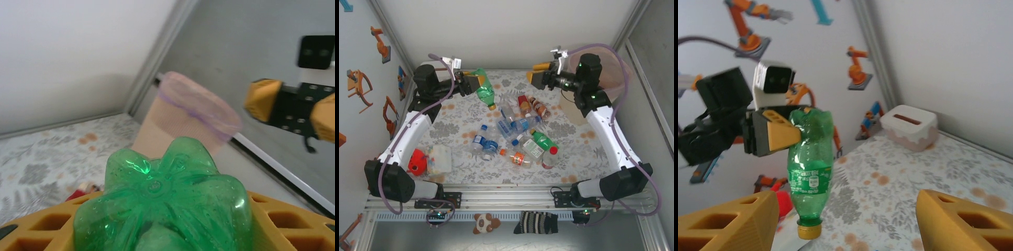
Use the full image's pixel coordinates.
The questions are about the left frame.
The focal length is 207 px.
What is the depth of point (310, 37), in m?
0.256
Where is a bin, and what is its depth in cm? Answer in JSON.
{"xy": [180, 123], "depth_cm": 50.0}
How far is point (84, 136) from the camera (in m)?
0.659
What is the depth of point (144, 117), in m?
0.959
